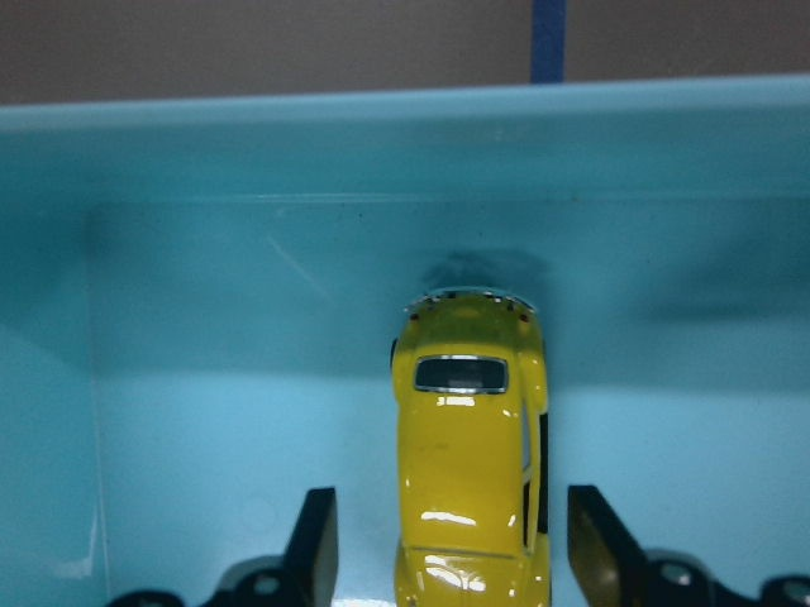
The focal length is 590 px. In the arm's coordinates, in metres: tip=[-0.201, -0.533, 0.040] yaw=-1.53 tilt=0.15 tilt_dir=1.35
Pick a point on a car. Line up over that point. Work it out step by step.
Car: at (468, 359)
Spot straight below the gripper: (452, 503)
Gap right in the picture ≈ 0.005 m
Gap up in the picture ≈ 0.042 m
Picture right, in the arm's axes = (cos(yaw), sin(yaw)) = (cos(-1.53), sin(-1.53)) = (0.041, -0.999)
Picture up, in the arm's axes = (-sin(yaw), cos(yaw)) = (0.999, 0.041)
Move = gap right × picture right + gap up × picture up = 0.005 × (0.041, -0.999) + 0.042 × (0.999, 0.041) = (0.042, -0.003) m
New position = tip + move = (-0.201, -0.533) + (0.042, -0.003) = (-0.159, -0.536) m
Length of the move = √(0.042² + (-0.003)²) = 0.042 m
Already lined up (within 0.02 m)? 0.042 ≥ 0.02, so no
